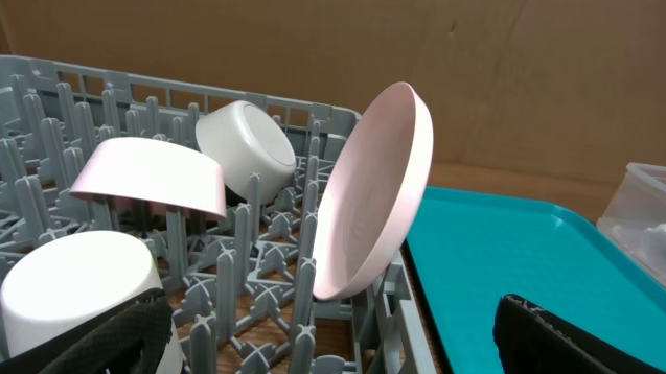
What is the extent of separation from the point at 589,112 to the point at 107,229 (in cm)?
76.2

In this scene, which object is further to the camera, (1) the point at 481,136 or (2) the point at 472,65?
(1) the point at 481,136

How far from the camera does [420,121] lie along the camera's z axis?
21.4 cm

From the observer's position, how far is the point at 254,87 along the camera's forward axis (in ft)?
1.846

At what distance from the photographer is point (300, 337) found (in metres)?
0.172

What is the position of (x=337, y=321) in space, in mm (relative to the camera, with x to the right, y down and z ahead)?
(4, 115, 290)

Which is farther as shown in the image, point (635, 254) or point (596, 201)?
point (596, 201)

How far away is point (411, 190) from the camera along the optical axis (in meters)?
0.197

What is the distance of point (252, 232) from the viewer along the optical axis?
0.334 m

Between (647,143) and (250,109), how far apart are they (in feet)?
2.539

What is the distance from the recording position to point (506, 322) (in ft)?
0.295

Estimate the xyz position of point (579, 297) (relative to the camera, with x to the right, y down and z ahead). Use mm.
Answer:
(275, 123, 373)

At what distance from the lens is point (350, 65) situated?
55.1cm

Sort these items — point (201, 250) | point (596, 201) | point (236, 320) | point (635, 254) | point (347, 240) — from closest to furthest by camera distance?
point (236, 320) < point (347, 240) < point (201, 250) < point (635, 254) < point (596, 201)

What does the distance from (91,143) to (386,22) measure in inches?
17.21

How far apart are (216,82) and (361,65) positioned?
9.36 inches

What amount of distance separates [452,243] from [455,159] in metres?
0.280

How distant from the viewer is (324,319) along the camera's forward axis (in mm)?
290

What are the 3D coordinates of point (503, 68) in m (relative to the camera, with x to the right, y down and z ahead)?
(0.287, -0.200, 0.568)

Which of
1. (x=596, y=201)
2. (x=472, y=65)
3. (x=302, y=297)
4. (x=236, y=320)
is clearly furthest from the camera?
(x=596, y=201)

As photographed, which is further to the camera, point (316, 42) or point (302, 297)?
point (316, 42)

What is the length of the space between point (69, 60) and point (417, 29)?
1.815 feet

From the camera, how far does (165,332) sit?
9.3 centimetres
